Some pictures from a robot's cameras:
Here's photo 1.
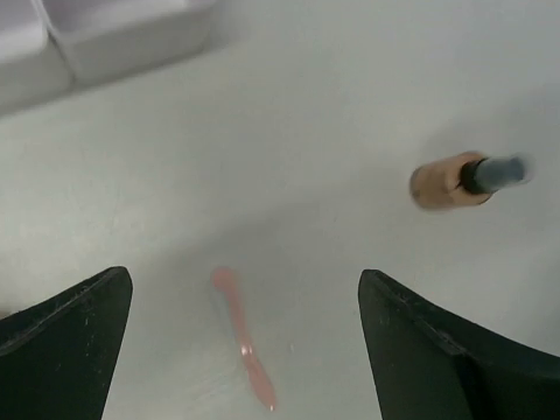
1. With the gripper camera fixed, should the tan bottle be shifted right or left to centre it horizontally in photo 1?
left
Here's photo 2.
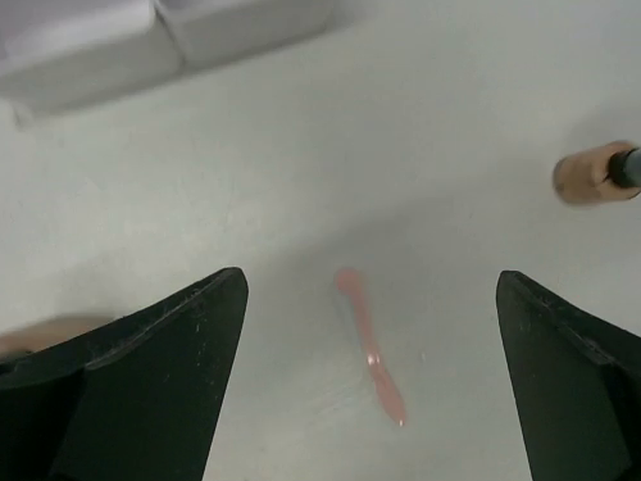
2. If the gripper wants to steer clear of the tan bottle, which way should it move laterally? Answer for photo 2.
left
